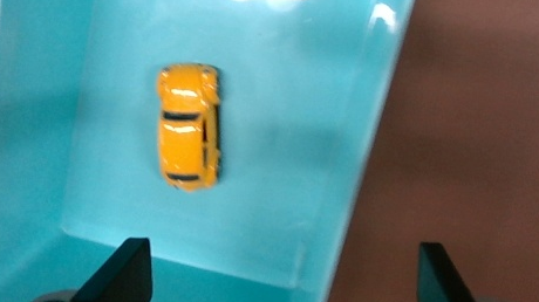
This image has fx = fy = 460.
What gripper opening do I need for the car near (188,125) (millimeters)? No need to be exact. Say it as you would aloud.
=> Forty-seven millimetres
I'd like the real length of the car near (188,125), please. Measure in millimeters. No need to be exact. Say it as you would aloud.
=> One hundred three millimetres
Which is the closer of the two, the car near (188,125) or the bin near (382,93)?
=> The bin
